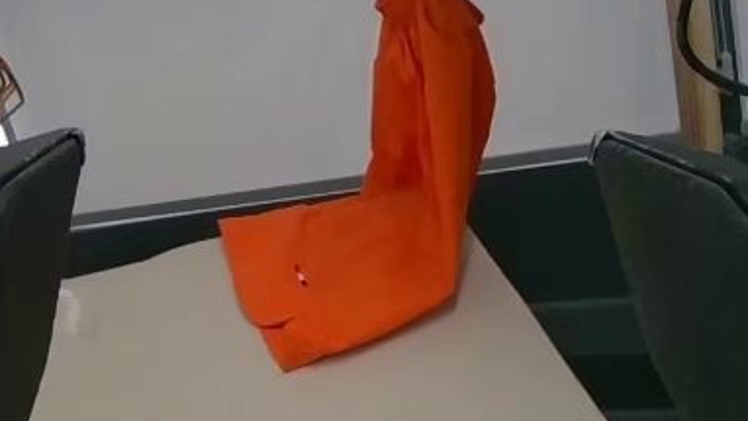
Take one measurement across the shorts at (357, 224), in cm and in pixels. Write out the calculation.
Actual size ~ 28.6 cm
Opposite edges: (274, 358), (482, 27)
Size in the image = sqrt((482 - 274)**2 + (358 - 27)**2) = 391 px
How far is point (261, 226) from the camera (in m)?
0.722
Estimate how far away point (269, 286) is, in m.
0.625
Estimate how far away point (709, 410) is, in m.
0.079
